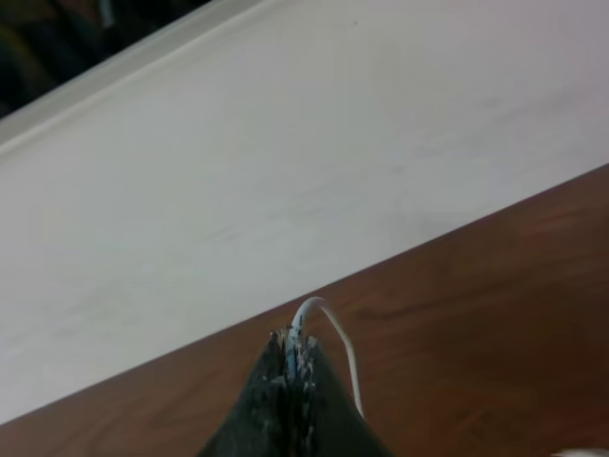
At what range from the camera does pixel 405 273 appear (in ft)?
1.809

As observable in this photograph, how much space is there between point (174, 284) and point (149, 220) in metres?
0.106

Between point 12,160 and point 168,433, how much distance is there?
1.210 feet

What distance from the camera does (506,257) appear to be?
0.513 metres

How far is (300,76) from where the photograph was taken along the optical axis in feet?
1.375

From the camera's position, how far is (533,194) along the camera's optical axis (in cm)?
56.5

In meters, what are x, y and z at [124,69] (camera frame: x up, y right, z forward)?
(0.155, -0.175, 0.390)

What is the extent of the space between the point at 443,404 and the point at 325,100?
332 mm

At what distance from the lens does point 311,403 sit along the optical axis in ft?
0.229

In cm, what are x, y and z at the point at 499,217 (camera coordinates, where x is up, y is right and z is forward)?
(1.4, 25.8, 56.0)

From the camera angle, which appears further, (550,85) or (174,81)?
(550,85)

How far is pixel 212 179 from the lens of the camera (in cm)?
46.6

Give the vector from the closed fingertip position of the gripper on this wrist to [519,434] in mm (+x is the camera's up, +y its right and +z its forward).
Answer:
(-148, 195, 278)

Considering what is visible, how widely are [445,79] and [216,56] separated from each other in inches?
9.62

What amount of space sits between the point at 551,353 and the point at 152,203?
446 millimetres

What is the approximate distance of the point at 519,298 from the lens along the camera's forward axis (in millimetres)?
466

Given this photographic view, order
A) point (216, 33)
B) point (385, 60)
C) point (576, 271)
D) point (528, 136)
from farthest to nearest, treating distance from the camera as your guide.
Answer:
point (528, 136), point (576, 271), point (385, 60), point (216, 33)

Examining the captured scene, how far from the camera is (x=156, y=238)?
1.626 ft

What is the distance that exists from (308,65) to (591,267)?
1.228 ft

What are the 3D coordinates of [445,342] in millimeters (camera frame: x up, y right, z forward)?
(-125, 155, 462)

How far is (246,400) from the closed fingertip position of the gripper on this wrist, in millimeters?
25

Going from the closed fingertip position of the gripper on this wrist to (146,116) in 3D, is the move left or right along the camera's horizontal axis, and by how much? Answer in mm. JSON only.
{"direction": "left", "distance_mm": 156}

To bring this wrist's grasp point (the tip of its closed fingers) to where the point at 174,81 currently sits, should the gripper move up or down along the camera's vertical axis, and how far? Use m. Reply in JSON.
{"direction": "up", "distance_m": 0.179}

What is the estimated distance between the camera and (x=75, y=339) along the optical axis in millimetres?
568

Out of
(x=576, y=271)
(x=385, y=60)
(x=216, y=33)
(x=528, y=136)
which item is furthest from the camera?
(x=528, y=136)

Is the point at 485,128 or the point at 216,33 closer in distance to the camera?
the point at 216,33

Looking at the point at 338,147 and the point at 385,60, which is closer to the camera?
the point at 385,60
